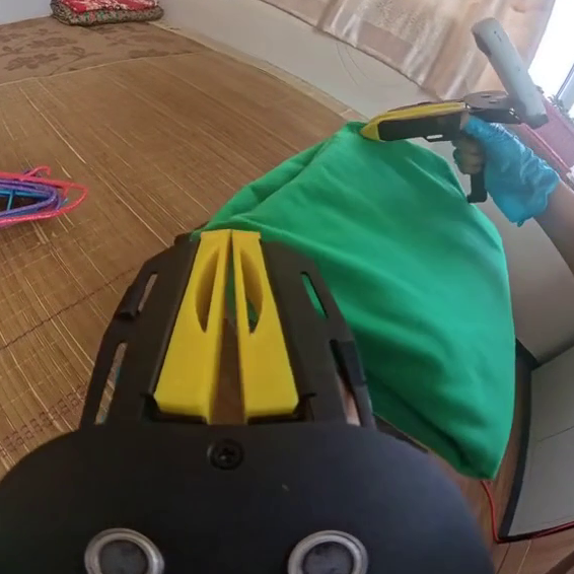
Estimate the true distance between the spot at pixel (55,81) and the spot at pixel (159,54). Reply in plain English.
Between the spot at pixel (55,81) and the spot at pixel (159,54), the distance is 45.6 centimetres.
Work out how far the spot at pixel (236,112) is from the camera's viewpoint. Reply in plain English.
The camera is separated from the spot at pixel (236,112) by 67.2 centimetres.
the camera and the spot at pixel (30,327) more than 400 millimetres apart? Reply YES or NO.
NO
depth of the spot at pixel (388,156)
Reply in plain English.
The spot at pixel (388,156) sits 29.4 centimetres from the camera.
